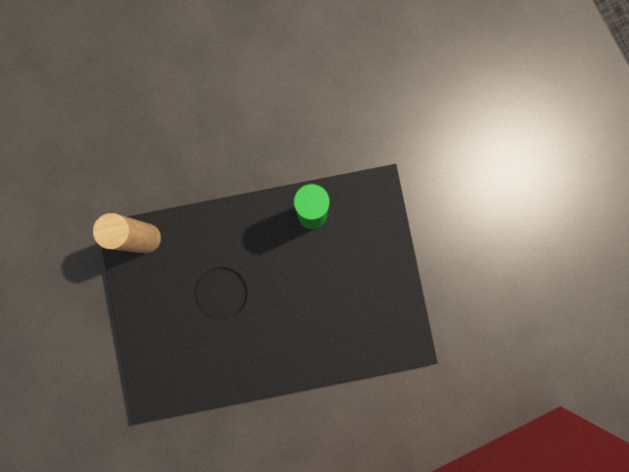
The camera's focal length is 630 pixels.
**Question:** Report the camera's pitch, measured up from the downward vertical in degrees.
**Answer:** 3

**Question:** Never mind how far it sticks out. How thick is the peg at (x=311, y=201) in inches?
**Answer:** 0.7

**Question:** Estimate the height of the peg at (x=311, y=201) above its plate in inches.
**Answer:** 2.7

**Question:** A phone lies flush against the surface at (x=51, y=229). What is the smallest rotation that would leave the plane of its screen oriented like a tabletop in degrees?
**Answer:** 0

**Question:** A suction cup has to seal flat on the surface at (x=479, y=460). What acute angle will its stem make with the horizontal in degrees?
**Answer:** 0

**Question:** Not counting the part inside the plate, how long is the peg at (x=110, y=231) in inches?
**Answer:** 2.6

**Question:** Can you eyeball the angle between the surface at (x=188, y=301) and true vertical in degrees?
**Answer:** 90

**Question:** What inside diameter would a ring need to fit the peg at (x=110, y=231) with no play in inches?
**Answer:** 0.7

